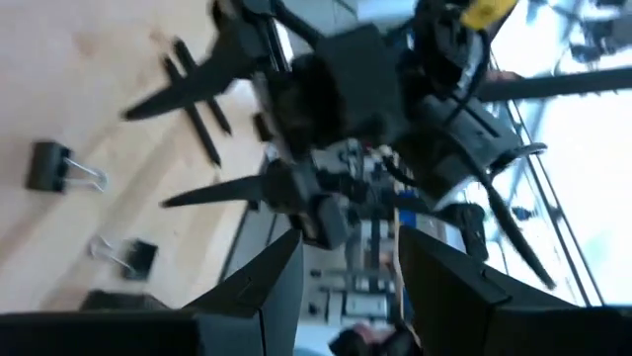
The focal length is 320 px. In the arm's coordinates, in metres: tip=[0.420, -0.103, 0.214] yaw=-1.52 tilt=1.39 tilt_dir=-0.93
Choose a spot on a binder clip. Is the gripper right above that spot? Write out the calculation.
Binder clip: pixel (51, 162)
Going straight down, the gripper lands: left of the image
Gap right in the image ~ 0.045 m
Gap up in the image ~ 0.054 m
Image right, in the arm's axes = (cos(yaw), sin(yaw)) = (cos(-1.52), sin(-1.52)) = (0.051, -0.999)
Image up, in the arm's axes = (-sin(yaw), cos(yaw)) = (0.999, 0.051)
Move = gap right * image right + gap up * image up = 0.045 * (0.051, -0.999) + 0.054 * (0.999, 0.051) = (0.056, -0.042) m
Target = tip + move = (0.420, -0.103) + (0.056, -0.042) = (0.476, -0.145) m
Length of the move = sqrt(0.056**2 + (-0.042)**2) = 0.070 m
Lined up (within 0.02 m)? 0.070 >= 0.02, so no
